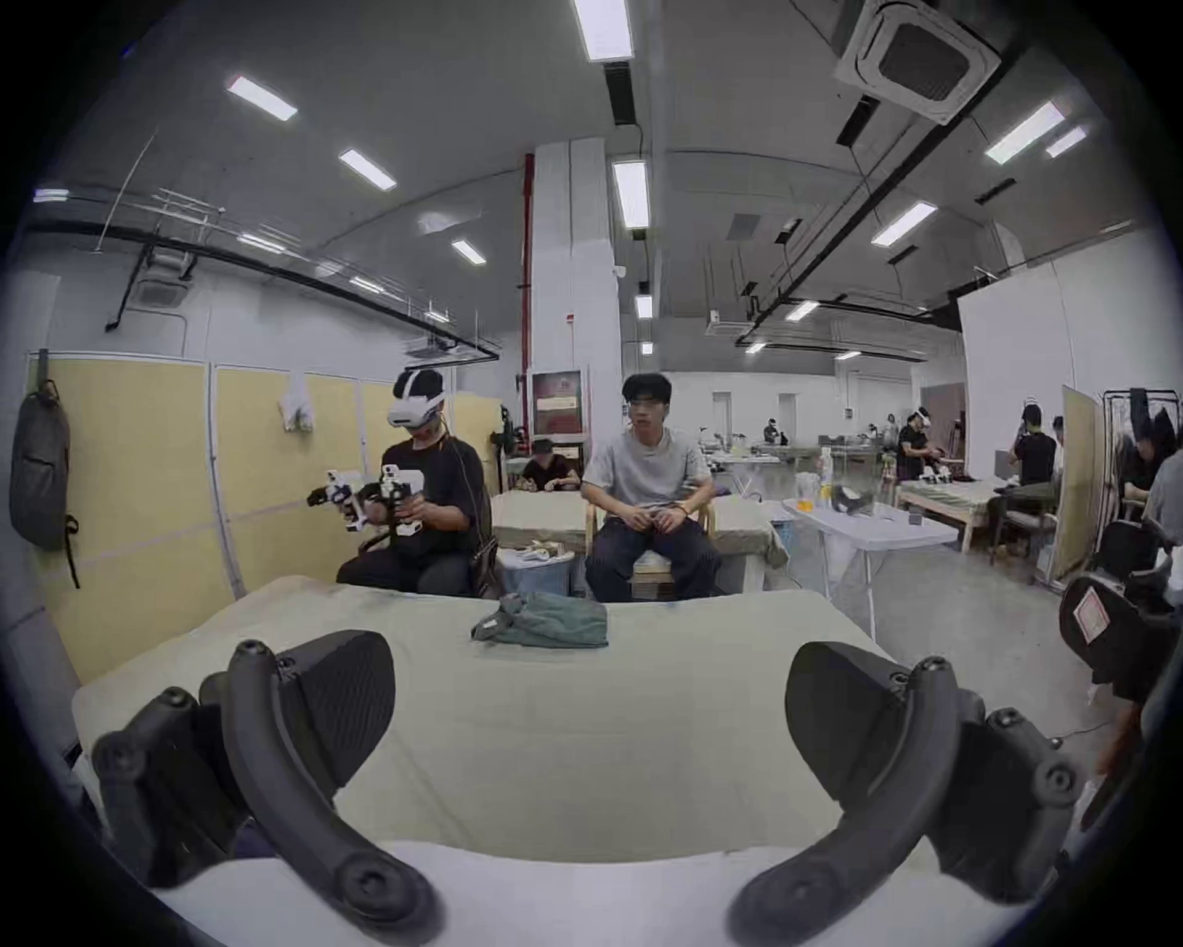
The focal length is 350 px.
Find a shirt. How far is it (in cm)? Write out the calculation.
Position in the image: (638, 475)
Edges: (586, 468), (706, 466)
Apparent size = √((706 − 586)² + (468 − 466)²) = 120 px
Actual size ≈ 54.1 cm
Distance = focal length × actual size ÷ apparent size = 350 × 54.1 ÷ 120 = 157.8 cm
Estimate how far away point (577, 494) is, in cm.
290.6
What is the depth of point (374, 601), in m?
0.94
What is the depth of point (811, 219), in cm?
490.2
